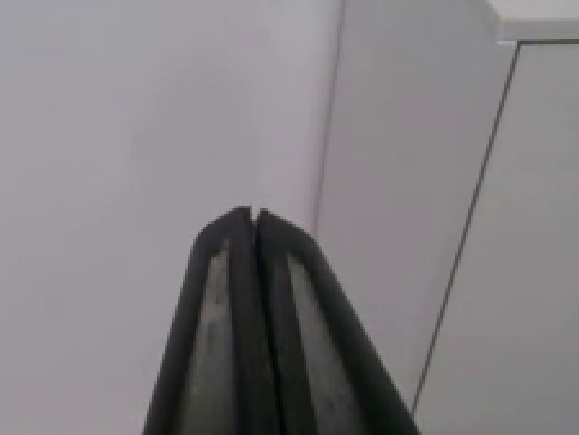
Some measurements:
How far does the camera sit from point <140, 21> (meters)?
0.578 m

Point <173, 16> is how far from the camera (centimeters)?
58.0 cm

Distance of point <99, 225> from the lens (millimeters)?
688 mm

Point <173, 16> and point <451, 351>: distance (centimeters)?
30.0 cm

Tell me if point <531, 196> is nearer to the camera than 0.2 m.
no

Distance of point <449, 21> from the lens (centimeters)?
38.2 cm

